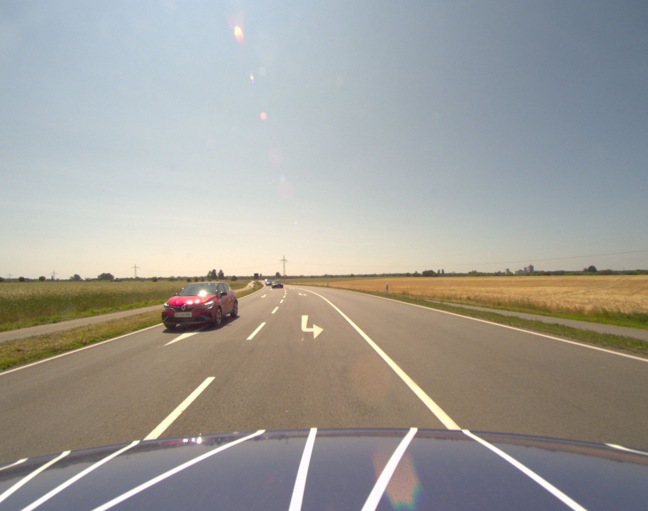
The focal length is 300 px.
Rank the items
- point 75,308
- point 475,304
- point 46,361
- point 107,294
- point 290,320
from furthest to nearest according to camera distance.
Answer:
1. point 475,304
2. point 107,294
3. point 75,308
4. point 290,320
5. point 46,361

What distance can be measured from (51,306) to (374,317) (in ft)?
54.5

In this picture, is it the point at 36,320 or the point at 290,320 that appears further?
the point at 36,320

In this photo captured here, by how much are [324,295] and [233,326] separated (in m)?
16.4

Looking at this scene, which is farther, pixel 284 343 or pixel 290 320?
pixel 290 320

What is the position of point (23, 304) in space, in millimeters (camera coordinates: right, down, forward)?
(-14444, 2364, 13564)

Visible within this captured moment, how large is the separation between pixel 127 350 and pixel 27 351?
275 centimetres

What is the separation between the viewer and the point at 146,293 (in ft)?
79.0

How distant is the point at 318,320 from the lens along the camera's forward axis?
11.5 meters

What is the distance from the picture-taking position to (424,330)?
28.9 ft

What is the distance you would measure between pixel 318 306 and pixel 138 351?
11.2m

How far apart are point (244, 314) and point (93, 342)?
6.52m

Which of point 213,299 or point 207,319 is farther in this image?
point 213,299

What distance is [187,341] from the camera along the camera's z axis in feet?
26.8

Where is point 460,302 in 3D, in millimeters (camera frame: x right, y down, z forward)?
(11111, 3911, 24412)

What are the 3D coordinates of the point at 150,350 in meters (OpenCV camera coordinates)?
(-4.38, 2.41, 7.15)

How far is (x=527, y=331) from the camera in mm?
8176

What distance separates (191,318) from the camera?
30.3 feet

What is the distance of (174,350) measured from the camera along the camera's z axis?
7.11 meters

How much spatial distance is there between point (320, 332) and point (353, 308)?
6.38 meters

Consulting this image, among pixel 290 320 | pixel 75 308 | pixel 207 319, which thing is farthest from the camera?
pixel 75 308

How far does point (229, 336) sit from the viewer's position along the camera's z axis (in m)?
8.80

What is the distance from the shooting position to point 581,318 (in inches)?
543
